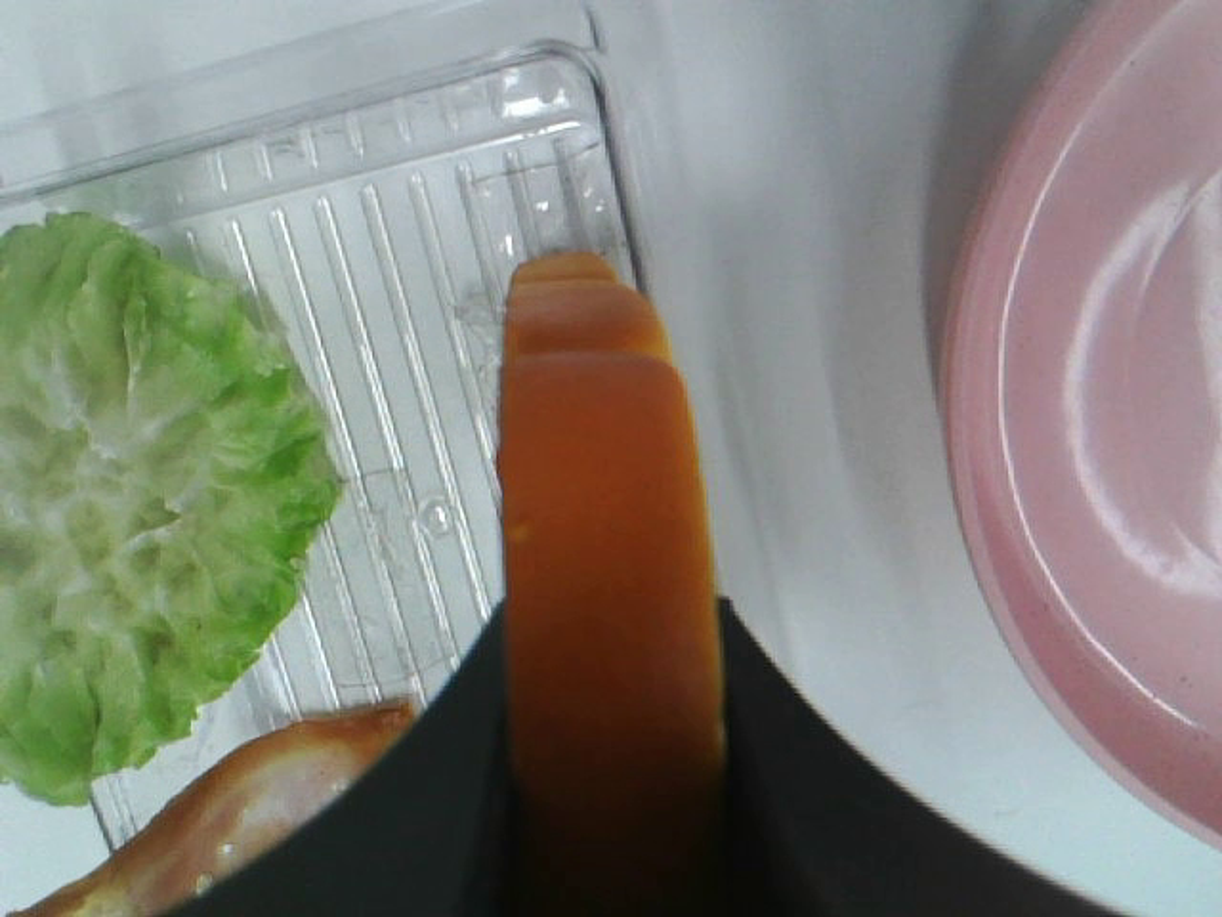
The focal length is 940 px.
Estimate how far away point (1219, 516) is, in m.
0.198
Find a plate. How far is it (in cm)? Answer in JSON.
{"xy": [1083, 333], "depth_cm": 19.1}
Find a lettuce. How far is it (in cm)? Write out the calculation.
Pixel: (172, 486)
Endpoints: (169, 264), (169, 740)
Apparent size = 740 − 264 = 476 px
Real size ≈ 10.2 cm
Depth = focal length × real size / apparent size = 940 × 10.2 / 476 = 20.1 cm
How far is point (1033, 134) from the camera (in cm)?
16.8
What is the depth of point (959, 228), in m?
0.198
